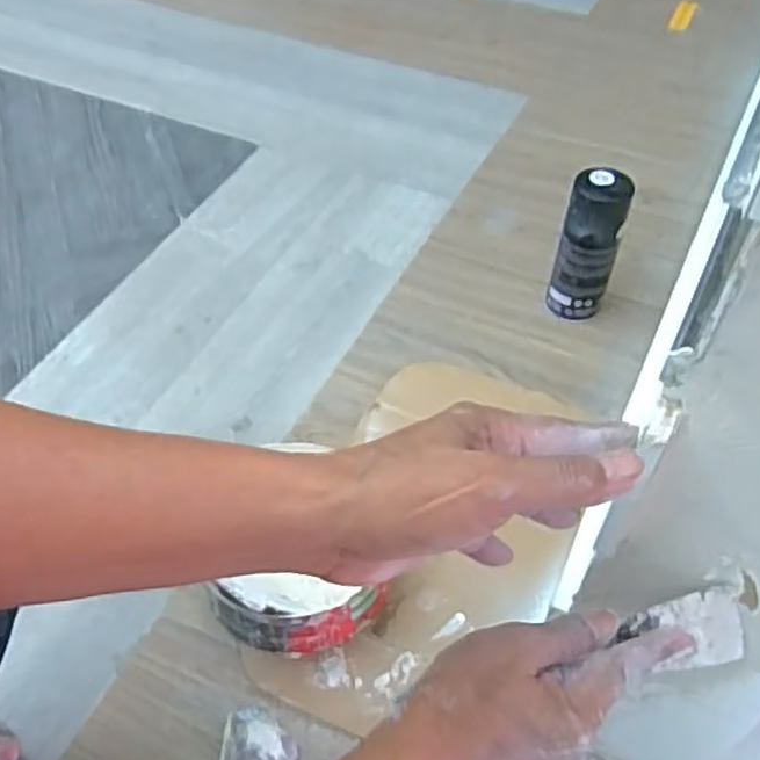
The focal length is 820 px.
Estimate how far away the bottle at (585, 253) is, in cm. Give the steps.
Opposite edges: (609, 167), (569, 320)
Actual size ≈ 17.9 cm
Size in pixels = √((609 - 569)² + (320 - 167)²) = 158 px
Distance from the camera = focal length · actual size / size in pixels = 820 · 17.9 / 158 = 92.9 cm
